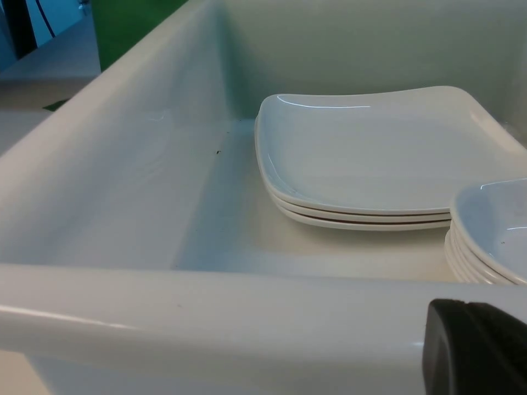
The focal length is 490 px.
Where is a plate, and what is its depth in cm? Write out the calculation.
Position in the image: (377, 154)
Endpoints: (257, 159), (521, 145)
Size in pixels = √((521 − 257)² + (159 − 145)²) = 264 px
Physical size ≈ 23.0 cm
Distance = focal length × physical size / size in pixels = 490 × 23.0 / 264 = 42.7 cm
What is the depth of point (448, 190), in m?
0.409
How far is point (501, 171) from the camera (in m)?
0.422
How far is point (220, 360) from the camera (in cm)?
13.4
